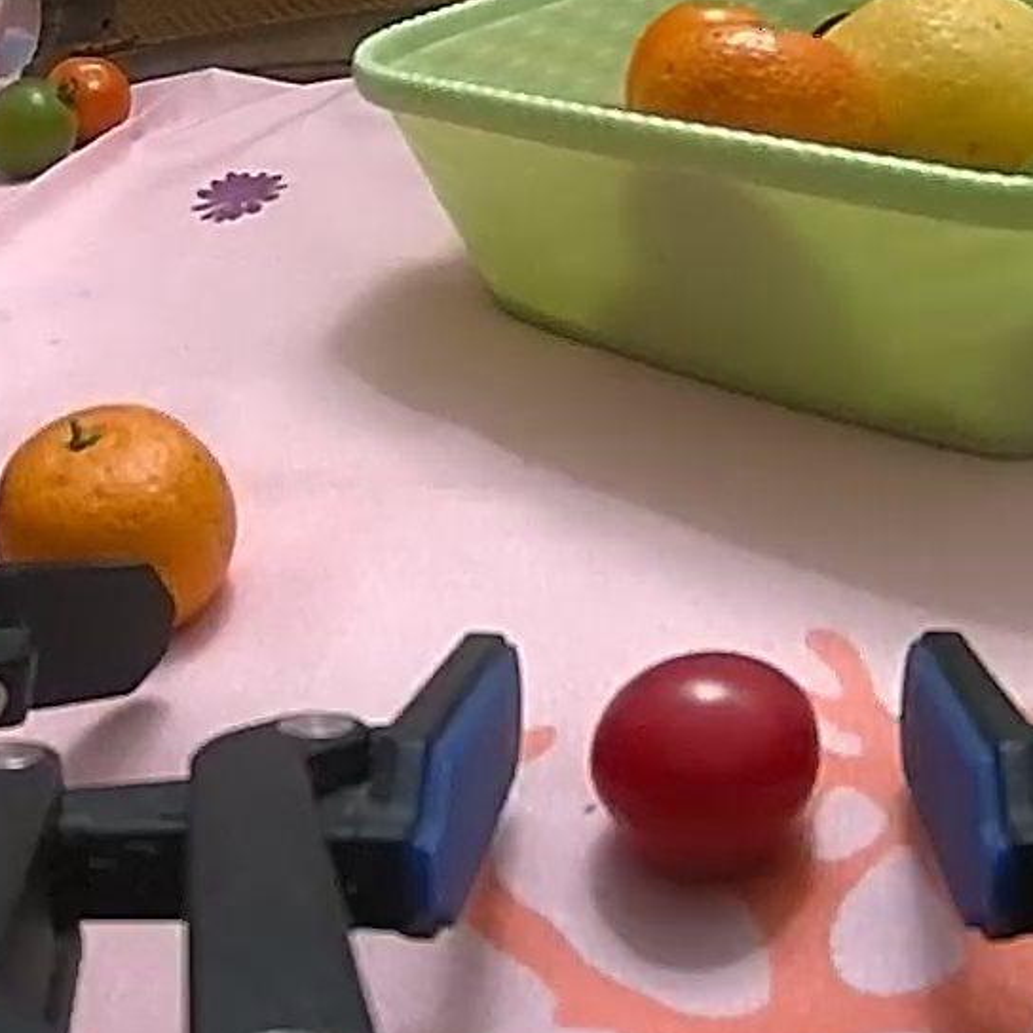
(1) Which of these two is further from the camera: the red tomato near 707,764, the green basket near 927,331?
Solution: the green basket
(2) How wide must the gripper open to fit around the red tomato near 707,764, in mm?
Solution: roughly 26 millimetres
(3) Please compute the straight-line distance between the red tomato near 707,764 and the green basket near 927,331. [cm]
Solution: roughly 8.7 centimetres
